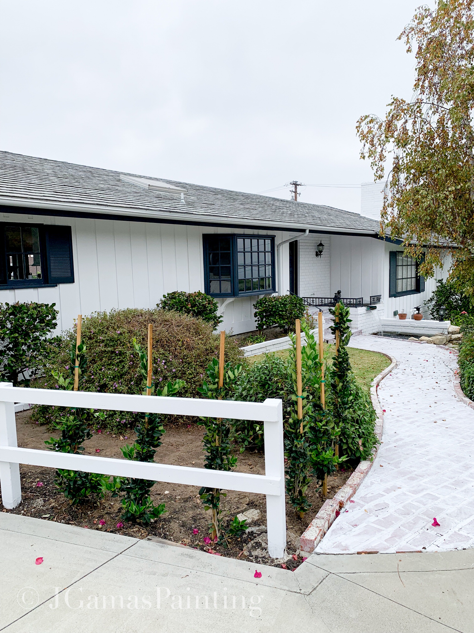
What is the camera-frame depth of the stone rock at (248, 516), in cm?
361.9
